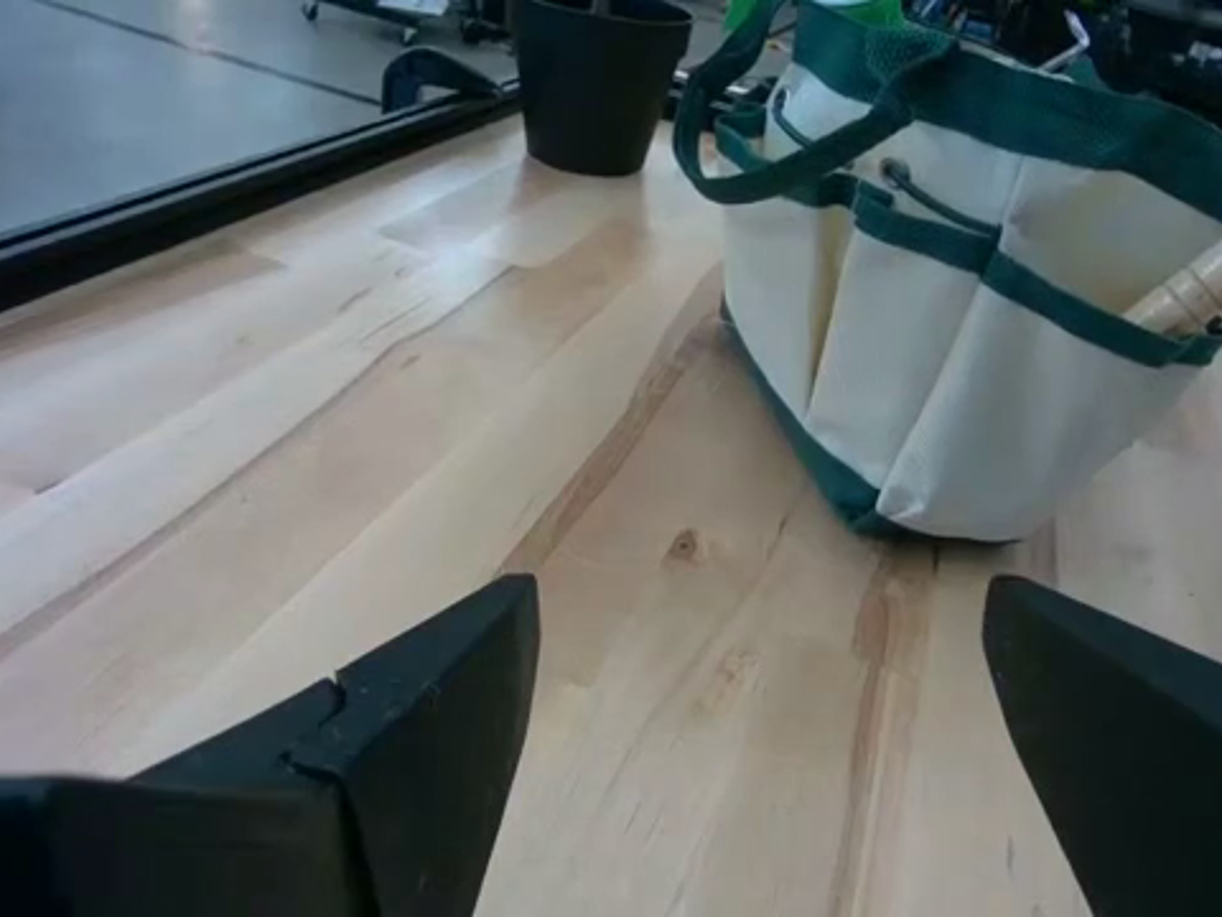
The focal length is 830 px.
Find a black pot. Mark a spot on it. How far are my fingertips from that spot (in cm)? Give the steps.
Where the fingertips would meet: pixel (769, 610), depth ~ 11.0 cm
Black pot: pixel (596, 59), depth ~ 49.3 cm
Ahead = object depth - fingertip depth = 49.3 - 11.0 = 38.3 cm
Right of the fingertips ~ -6.8 cm
Down from the fingertips ~ -26.3 cm
Straight-line distance = sqrt(ahead**2 + right**2 + down**2) = sqrt(38.3**2 + (-6.8)**2 + (-26.3)**2) = 47.0 cm
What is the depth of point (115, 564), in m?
0.217
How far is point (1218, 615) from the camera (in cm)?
27.9
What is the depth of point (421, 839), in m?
0.070
